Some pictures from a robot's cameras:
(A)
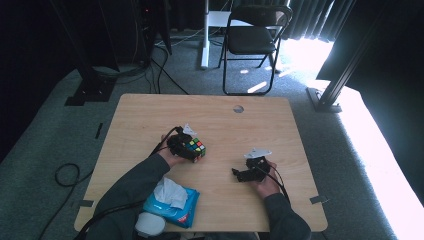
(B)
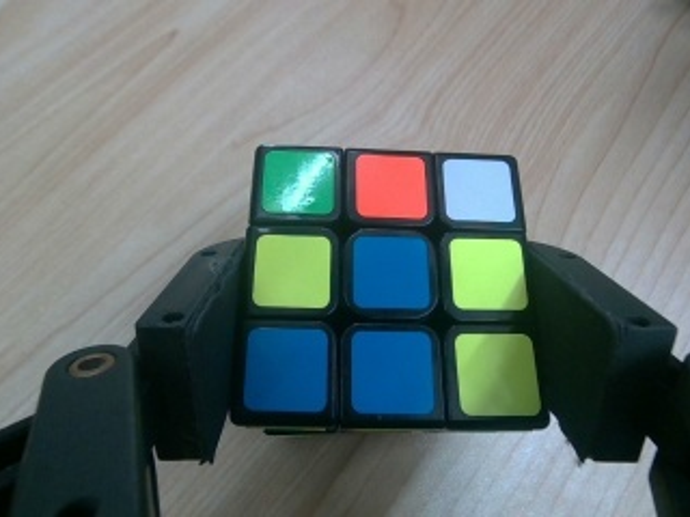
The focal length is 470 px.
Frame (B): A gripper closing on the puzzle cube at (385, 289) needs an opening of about 53mm.
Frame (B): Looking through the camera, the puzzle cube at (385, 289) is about 85mm away.
